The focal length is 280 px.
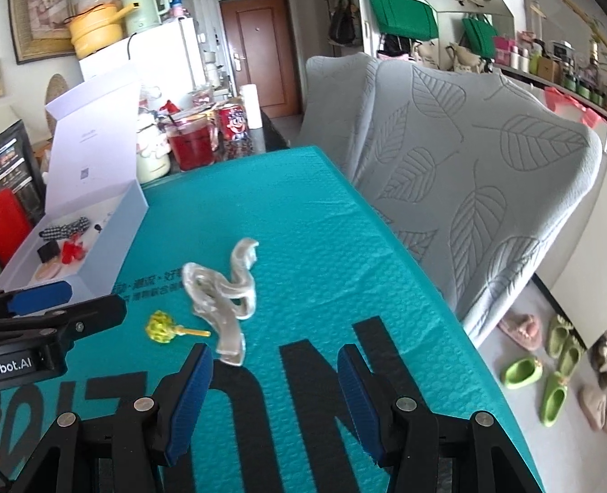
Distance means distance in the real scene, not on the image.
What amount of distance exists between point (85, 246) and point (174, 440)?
426mm

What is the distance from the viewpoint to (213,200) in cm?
39.5

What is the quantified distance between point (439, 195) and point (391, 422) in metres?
0.40

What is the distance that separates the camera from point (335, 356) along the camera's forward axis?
0.20 m

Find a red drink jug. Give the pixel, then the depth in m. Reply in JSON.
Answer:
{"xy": [191, 144], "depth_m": 0.477}

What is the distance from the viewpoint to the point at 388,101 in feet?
1.53

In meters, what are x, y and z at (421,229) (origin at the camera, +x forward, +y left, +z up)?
(0.419, -0.189, 0.030)

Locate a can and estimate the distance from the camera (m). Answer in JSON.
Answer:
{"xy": [234, 123], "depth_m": 0.633}

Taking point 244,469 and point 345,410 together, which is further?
point 345,410

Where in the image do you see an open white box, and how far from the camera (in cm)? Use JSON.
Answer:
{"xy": [123, 221], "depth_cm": 32.3}

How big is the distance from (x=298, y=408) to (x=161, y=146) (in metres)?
0.52

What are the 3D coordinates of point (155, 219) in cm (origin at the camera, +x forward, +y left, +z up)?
(37.8, 22.1, 4.5)

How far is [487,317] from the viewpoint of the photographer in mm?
314

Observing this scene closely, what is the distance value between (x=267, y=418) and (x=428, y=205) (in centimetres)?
37.9

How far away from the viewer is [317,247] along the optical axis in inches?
11.57

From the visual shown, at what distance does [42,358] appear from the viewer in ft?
0.21

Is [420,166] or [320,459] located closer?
[320,459]

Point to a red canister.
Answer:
[1,224]

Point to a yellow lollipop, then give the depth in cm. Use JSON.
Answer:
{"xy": [163, 326], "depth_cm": 20.0}

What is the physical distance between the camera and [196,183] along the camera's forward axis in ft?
1.45

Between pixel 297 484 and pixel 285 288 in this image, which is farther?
pixel 285 288

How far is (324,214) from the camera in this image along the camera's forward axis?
337 millimetres
